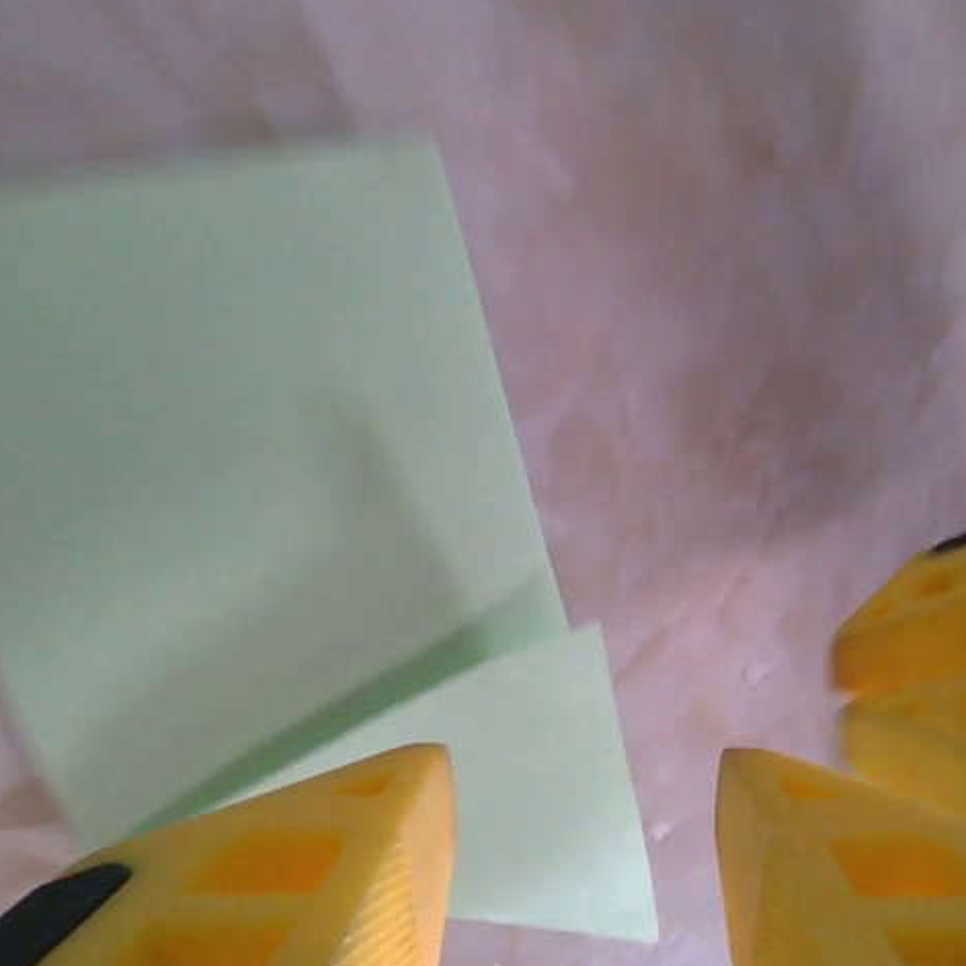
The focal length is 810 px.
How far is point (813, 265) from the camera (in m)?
0.25
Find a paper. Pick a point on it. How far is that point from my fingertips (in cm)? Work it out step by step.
Where the fingertips would meet: at (586, 787), depth ≈ 9.4 cm
Paper: at (224, 487), depth ≈ 13.9 cm
Ahead = object depth − fingertip depth = 13.9 − 9.4 = 4.5 cm
Right of the fingertips ≈ -6.2 cm
Down from the fingertips ≈ -3.5 cm
Total distance = √(ahead² + right² + down²) = √(4.5² + (-6.2)² + (-3.5)²) = 8.4 cm
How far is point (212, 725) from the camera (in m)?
0.14
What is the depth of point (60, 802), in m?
0.12
